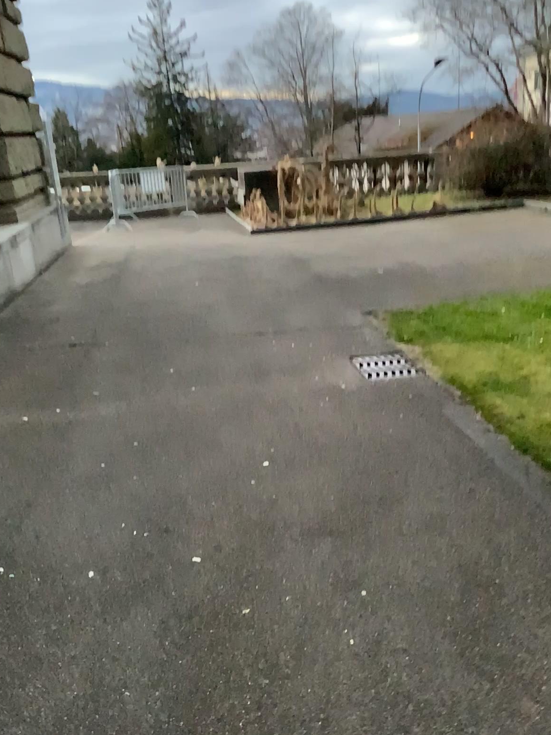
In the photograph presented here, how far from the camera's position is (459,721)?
195 cm

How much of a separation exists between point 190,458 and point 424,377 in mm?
1667

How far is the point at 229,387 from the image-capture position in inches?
182

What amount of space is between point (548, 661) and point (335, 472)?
4.68 feet

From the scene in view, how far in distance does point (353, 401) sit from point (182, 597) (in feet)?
6.44

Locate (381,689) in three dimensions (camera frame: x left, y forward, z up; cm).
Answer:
(-29, 208, -89)

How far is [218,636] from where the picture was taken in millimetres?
2348

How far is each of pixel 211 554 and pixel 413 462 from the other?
3.70 feet

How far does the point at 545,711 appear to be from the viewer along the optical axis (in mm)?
1962

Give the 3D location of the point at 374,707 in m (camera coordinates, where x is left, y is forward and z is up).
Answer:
(-0.27, 2.02, -0.91)

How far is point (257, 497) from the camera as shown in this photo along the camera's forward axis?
3233 millimetres

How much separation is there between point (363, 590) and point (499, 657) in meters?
0.52

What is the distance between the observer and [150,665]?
2.24 metres

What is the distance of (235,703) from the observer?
207 cm

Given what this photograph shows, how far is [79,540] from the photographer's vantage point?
2.96m

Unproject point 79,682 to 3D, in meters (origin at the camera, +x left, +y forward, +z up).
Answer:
(0.56, 2.18, -0.90)

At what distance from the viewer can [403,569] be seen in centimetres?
265
